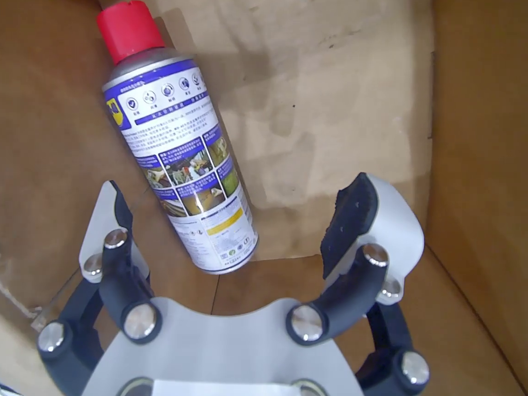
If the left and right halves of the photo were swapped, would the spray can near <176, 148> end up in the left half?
no
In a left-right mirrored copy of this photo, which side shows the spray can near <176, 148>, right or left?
right
